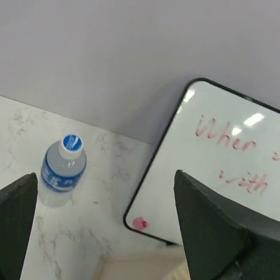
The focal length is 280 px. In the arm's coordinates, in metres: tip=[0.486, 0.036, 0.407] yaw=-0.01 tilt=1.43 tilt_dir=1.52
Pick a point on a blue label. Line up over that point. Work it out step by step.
Blue label: pixel (62, 180)
Spot straight below the gripper: (43, 270)
Offset right in the picture ~ 0.003 m
Offset up in the picture ~ 0.103 m
Picture right, in the arm's axes = (cos(yaw), sin(yaw)) = (cos(-0.01), sin(-0.01)) = (1.000, -0.010)
Picture up, in the arm's axes = (-sin(yaw), cos(yaw)) = (0.010, 1.000)
Move = offset right * picture right + offset up * picture up = 0.003 * (1.000, -0.010) + 0.103 * (0.010, 1.000) = (0.004, 0.103) m
Target = tip + move = (0.486, 0.036) + (0.004, 0.103) = (0.490, 0.139) m
Length of the move = sqrt(0.004**2 + 0.103**2) = 0.103 m
Lined up to begin with (within 0.02 m)? 0.103 >= 0.02, so no
